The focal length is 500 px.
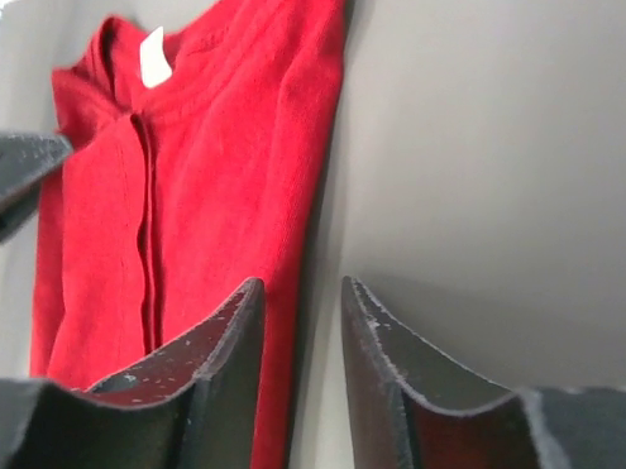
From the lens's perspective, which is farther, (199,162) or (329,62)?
(199,162)

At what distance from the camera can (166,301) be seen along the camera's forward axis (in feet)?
0.696

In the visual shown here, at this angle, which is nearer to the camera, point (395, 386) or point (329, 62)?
point (395, 386)

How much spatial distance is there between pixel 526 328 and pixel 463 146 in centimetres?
4.8

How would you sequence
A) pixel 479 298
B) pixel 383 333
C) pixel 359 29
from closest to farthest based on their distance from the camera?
1. pixel 383 333
2. pixel 479 298
3. pixel 359 29

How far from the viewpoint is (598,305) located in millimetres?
103

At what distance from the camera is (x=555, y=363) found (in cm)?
10.8

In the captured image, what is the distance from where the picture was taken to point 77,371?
24.1cm

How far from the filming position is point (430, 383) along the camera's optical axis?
75 mm

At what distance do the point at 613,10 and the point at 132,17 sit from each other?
253 millimetres

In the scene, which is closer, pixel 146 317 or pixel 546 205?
pixel 546 205

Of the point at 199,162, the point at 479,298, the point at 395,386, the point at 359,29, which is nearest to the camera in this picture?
the point at 395,386

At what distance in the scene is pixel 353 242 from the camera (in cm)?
15.1

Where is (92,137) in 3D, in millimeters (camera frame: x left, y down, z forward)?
(124, -55, 277)

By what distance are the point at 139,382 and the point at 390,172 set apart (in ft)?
0.307

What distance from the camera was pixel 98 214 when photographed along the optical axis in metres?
0.246

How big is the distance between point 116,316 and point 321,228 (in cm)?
12.4

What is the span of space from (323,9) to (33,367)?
0.258 m

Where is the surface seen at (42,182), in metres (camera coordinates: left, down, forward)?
(0.155, -0.030, 0.282)

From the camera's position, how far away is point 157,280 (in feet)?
0.715

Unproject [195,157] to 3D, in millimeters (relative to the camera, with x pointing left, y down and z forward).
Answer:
(47, -31, 199)

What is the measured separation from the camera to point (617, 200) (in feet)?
0.337

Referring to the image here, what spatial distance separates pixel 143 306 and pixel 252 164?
0.278 feet
